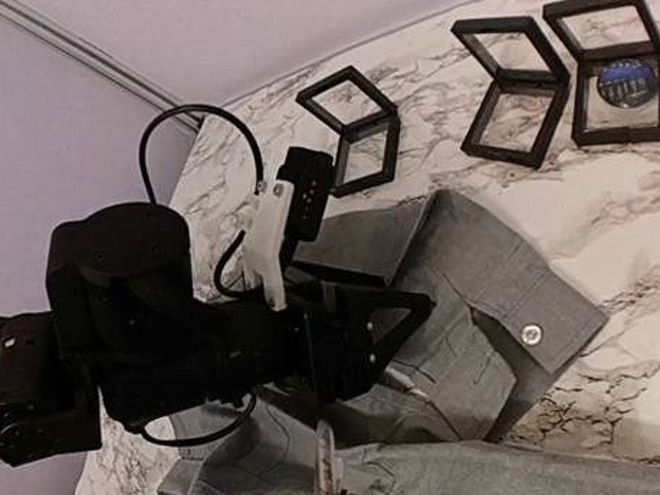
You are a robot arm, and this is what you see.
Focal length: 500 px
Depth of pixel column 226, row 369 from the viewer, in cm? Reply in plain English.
The depth of pixel column 226, row 369 is 26.5 cm.
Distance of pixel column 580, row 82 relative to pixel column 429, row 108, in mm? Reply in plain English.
The Euclidean distance from pixel column 429, row 108 to pixel column 580, row 82 measures 148 mm.
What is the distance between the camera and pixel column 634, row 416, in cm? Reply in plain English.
The camera sees pixel column 634, row 416 at a depth of 21.8 cm.
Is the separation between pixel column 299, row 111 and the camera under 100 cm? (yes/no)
yes
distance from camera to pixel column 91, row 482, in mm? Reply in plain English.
Pixel column 91, row 482 lies at roughly 602 mm from the camera.
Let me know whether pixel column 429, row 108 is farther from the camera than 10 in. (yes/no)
yes
